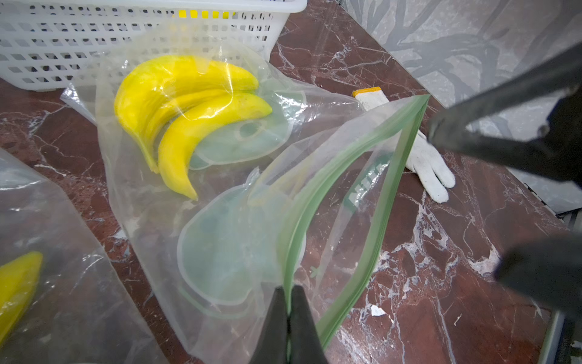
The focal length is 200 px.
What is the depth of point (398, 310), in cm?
21.1
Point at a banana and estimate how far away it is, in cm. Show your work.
Pixel: (229, 109)
Edge pixels: (165, 183), (242, 92)
Size in pixels = √((242 − 165)² + (183 − 92)²) = 119 px
Physical size ≈ 12.4 cm
Depth = focal length × physical size ÷ size in pixels = 200 × 12.4 ÷ 119 = 20.8 cm
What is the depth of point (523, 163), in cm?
10.6
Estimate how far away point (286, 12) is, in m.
0.23
